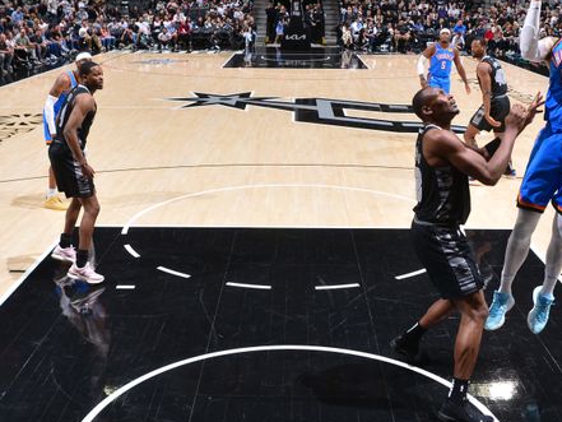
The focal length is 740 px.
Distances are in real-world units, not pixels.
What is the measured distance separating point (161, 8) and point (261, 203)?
2235 centimetres

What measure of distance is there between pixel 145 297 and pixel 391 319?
6.18 feet

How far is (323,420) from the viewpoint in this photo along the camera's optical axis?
4.15m

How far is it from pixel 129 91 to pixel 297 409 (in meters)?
13.7

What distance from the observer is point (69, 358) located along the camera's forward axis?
191 inches

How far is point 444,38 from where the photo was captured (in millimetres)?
9766

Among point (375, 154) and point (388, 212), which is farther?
point (375, 154)

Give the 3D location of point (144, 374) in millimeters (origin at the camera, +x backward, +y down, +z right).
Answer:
(-4654, 994, -832)

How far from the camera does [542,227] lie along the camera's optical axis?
7.65 meters

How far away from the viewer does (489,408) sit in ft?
14.0

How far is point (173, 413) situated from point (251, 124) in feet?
29.8

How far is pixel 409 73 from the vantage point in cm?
2030

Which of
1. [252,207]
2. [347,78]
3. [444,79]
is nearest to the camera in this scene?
[252,207]

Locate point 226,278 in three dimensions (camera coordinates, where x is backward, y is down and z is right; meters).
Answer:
(-6.16, 0.55, -0.45)

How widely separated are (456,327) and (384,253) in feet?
4.98

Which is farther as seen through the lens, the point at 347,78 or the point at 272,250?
the point at 347,78

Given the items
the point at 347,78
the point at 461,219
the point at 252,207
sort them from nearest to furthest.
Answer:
1. the point at 461,219
2. the point at 252,207
3. the point at 347,78

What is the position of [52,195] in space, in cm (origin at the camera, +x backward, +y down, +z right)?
(-832, -18, -252)

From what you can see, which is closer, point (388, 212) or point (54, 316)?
point (54, 316)

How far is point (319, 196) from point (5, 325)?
4.11m

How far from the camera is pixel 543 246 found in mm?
7022

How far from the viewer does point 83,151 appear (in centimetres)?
603

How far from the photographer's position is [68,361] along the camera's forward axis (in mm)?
4829
